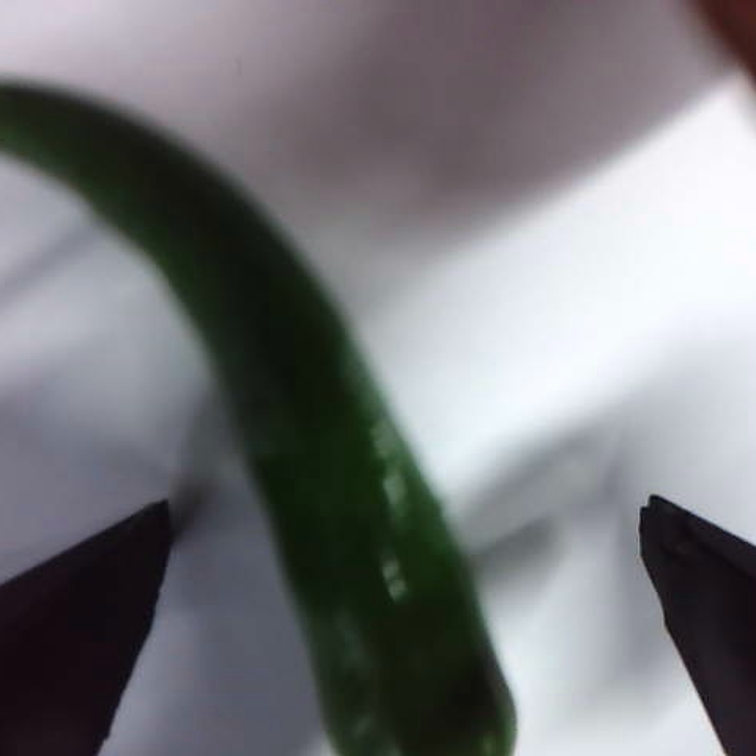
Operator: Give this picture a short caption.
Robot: Curved green object between gripper fingers
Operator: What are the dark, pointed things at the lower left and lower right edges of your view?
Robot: The gripper's fingers
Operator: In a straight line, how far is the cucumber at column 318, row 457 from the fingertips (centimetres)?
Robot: ~2.3 centimetres
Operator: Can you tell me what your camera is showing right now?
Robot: A long, curved, shiny green object that looks like a vegetable lies between two dark gripper fingertips, against a blurry white and grey background.
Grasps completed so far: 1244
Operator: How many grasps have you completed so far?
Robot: I have completed 1244 grasps so far.
